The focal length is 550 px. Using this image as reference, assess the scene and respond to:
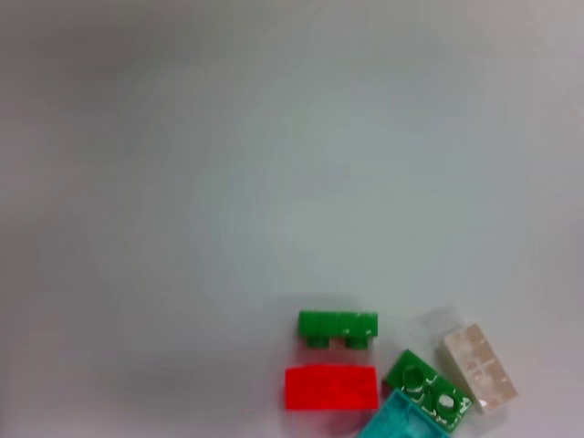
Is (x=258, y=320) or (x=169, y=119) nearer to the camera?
(x=258, y=320)

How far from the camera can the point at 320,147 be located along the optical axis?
0.260m

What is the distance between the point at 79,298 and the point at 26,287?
0.024 meters

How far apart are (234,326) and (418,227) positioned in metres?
0.091

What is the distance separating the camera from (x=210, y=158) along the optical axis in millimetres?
260

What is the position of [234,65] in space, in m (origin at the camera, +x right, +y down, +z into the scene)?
(-0.025, -0.078, 0.275)

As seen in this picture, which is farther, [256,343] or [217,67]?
[217,67]

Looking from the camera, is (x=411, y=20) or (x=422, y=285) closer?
(x=422, y=285)

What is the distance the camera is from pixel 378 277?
0.240 m

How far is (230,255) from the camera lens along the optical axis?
0.803ft

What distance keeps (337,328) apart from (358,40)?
0.145m

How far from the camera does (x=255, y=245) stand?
24.6 cm

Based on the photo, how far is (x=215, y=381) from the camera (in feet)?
0.750

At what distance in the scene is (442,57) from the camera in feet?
0.893

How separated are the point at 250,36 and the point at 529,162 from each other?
14.6 centimetres

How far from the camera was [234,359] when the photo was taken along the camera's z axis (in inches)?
9.11

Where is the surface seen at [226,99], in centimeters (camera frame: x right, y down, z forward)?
(-2.9, -5.9, 26.9)

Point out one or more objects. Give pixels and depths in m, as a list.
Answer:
- red block (330, 388): 0.210 m
- green block (338, 329): 0.218 m
